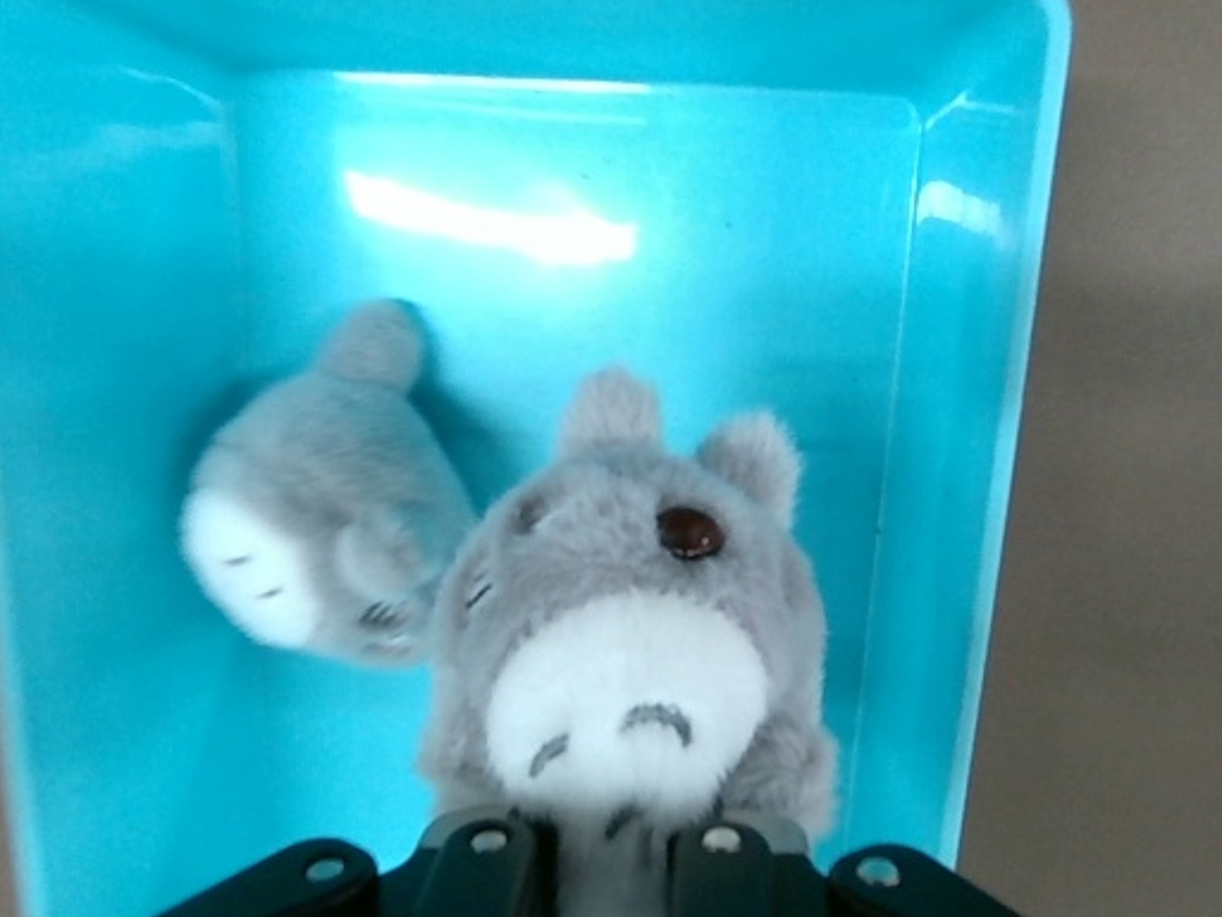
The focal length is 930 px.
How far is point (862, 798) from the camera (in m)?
0.319
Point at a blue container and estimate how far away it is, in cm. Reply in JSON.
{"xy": [750, 177], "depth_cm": 28.6}
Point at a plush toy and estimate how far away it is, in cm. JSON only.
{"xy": [325, 524], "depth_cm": 23.6}
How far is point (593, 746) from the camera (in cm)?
13.0
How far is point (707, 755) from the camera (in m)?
0.132
